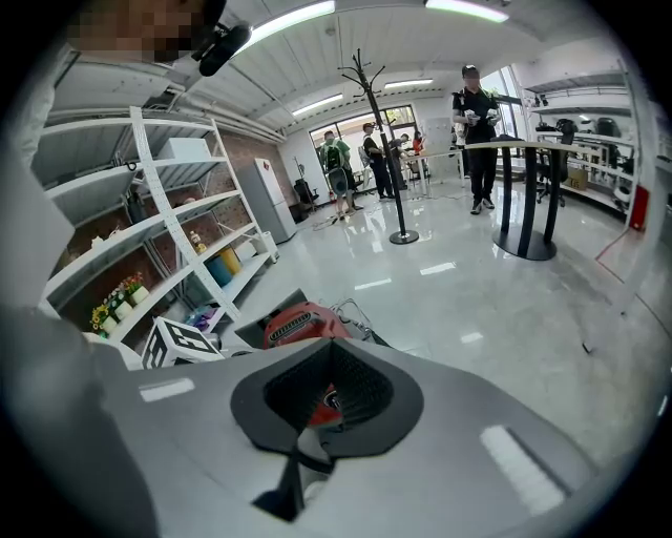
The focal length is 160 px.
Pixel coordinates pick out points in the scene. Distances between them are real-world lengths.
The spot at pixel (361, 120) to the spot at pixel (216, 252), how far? About 510.2 cm apart.
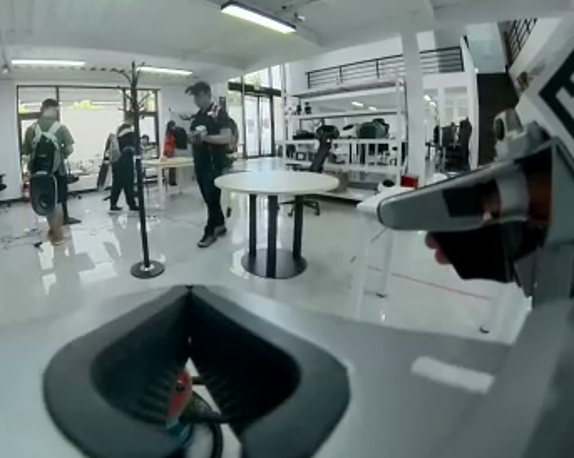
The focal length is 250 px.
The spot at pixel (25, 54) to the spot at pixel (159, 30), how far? About 231.9 cm apart.
